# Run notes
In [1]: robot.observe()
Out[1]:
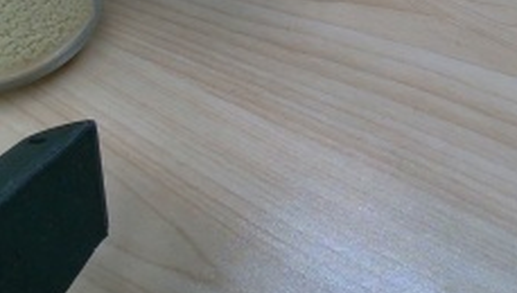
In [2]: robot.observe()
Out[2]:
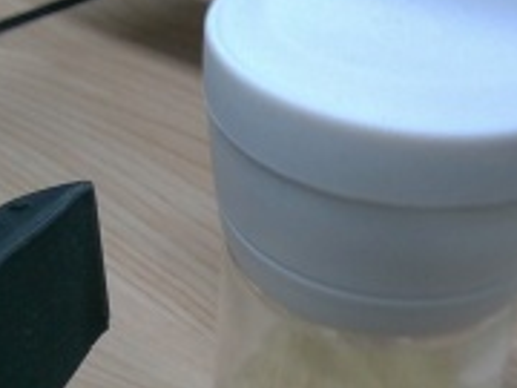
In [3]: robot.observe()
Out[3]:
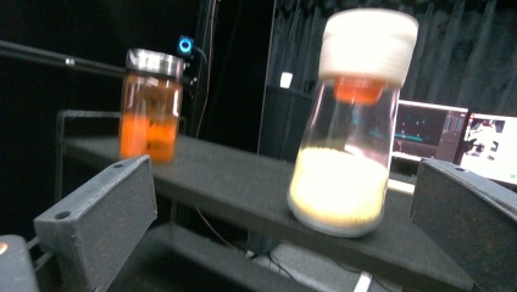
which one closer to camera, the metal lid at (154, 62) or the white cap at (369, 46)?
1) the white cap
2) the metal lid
1
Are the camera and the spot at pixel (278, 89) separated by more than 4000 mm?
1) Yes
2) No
2
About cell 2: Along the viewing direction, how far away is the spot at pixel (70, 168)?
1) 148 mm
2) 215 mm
2
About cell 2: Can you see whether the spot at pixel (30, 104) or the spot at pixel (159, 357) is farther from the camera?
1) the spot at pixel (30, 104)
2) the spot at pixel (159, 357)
1
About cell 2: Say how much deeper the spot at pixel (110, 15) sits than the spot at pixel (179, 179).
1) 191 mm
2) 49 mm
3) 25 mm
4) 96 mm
4
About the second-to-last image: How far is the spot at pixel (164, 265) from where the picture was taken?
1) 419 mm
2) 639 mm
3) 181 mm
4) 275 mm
3
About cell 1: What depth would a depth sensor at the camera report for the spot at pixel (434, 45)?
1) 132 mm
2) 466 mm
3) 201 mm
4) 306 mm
1
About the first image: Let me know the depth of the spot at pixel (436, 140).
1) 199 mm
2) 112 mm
2
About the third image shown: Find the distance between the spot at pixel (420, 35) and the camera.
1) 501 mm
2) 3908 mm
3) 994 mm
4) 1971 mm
4
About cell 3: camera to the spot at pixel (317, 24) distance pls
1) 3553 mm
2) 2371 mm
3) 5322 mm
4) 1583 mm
2
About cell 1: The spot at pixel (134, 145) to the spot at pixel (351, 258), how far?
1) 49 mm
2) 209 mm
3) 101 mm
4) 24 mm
1
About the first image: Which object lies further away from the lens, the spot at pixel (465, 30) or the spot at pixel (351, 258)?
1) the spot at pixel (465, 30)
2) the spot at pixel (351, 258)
1
